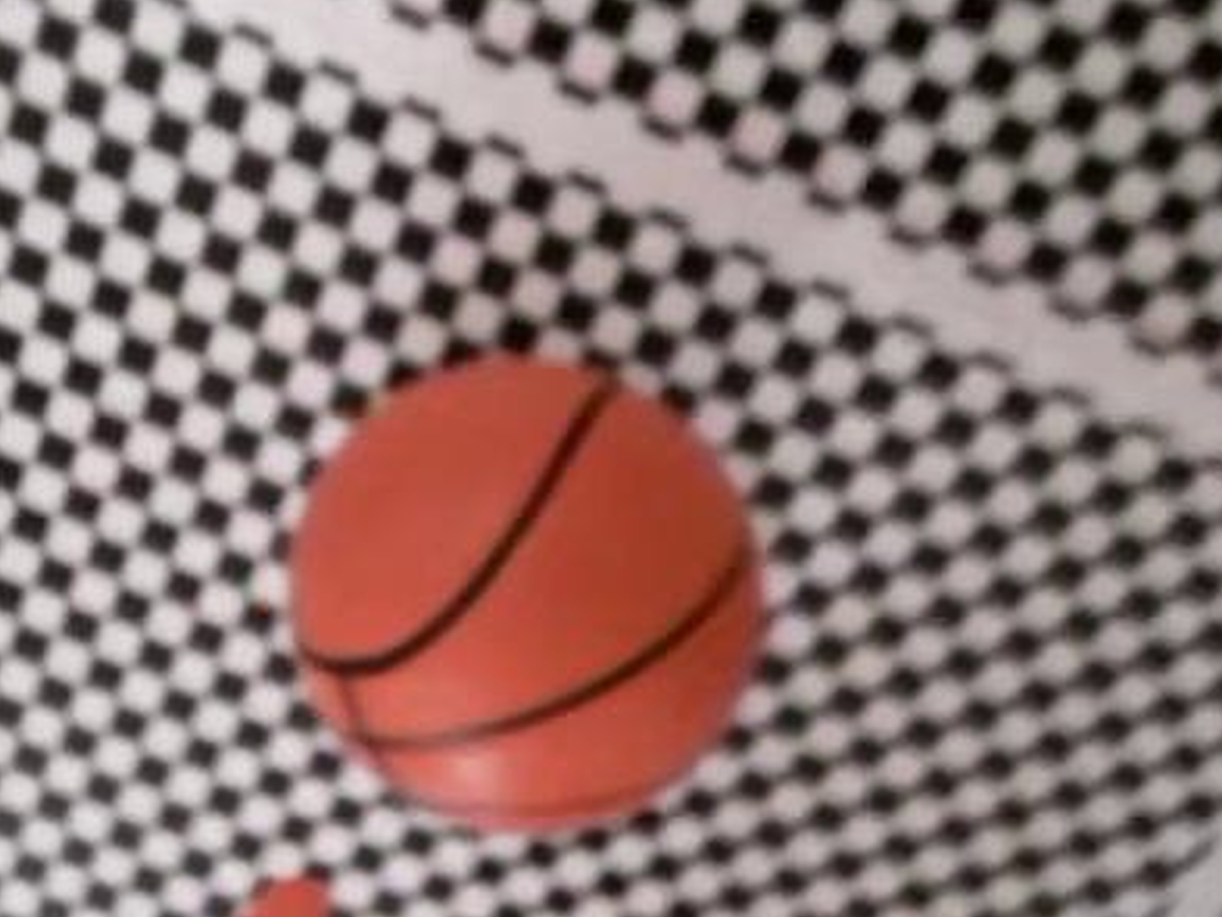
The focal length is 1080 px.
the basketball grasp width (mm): 55
